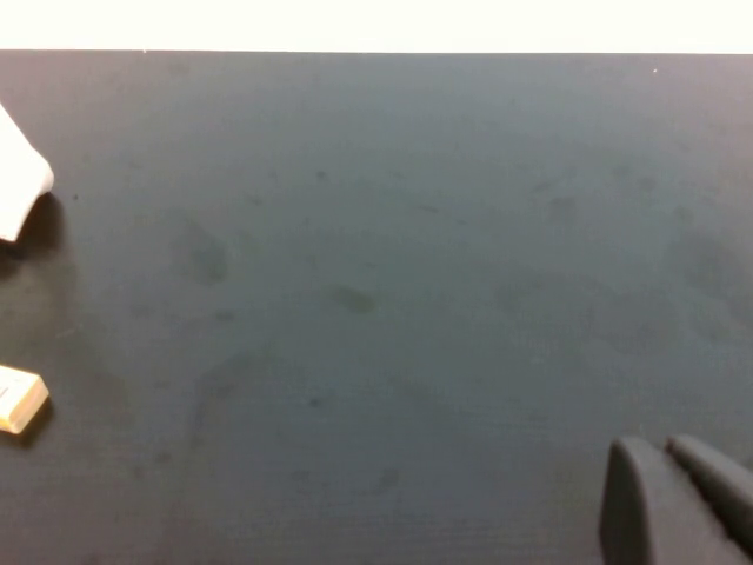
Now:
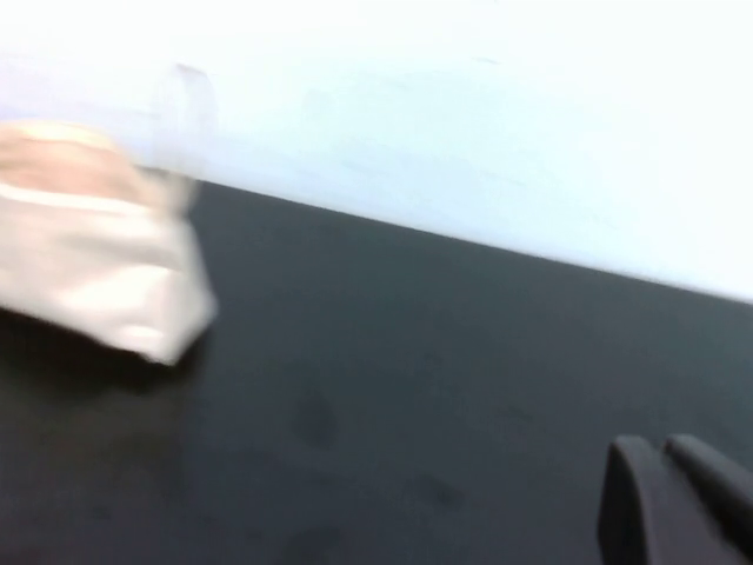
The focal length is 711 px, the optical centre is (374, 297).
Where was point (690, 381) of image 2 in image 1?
[585, 140]
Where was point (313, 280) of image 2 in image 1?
[168, 124]
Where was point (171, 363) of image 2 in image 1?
[14, 238]
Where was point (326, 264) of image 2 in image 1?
[180, 105]
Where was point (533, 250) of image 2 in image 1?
[406, 49]
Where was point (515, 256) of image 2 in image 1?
[388, 58]
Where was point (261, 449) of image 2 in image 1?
[140, 301]
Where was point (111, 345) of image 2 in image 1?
out of view
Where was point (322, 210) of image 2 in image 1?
[166, 51]
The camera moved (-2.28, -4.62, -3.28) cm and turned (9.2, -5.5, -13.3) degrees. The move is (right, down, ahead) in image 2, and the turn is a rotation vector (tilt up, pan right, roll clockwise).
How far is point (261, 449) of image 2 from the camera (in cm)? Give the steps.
Same point in image 1: (140, 301)
Lens distortion: small
Without the rotation = (140, 301) rotated by (-9.2, 5.5, 13.3) degrees = (204, 368)
Disparity in y = 368 - 449 = -81 px
Pixels from centre = 368 - 297 = 71 px
Depth = (focal length * move down - pixels from centre * move ahead) / disparity = (711 * (-4.62) - 71 * (-3.28)) / (-81) = (-3284.82 - (-232.88)) / (-81) = -3051.94 / (-81) = 37.7 cm
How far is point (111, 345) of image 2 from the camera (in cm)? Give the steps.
Same point in image 1: out of view, so can't triangulate
Estimated depth ≈ 42.1 cm
